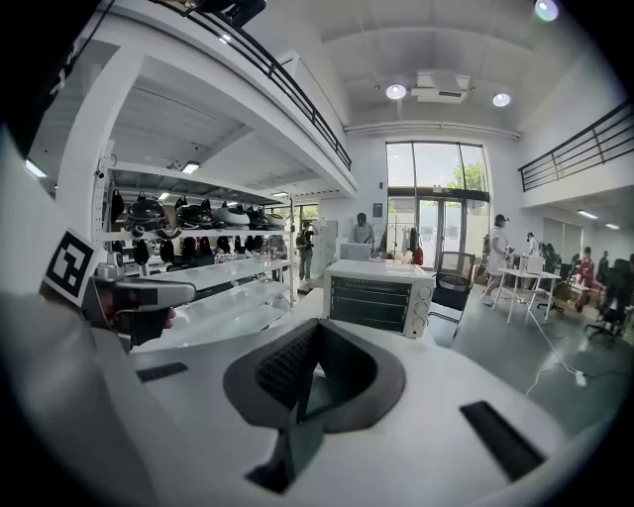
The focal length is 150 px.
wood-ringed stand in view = No.
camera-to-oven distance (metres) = 0.57
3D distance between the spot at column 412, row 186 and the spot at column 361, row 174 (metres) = 1.81
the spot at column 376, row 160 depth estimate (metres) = 4.62
